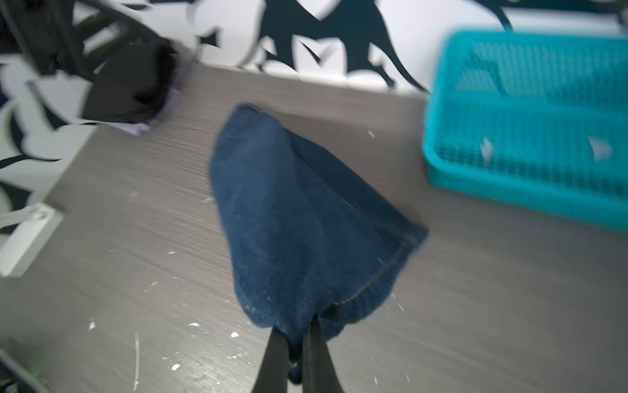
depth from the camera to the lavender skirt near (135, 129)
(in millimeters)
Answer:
557
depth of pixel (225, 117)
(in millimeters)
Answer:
546
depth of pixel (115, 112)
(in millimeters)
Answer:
518
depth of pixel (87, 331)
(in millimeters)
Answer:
409
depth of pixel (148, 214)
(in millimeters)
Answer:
481
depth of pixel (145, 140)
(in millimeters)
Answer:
571
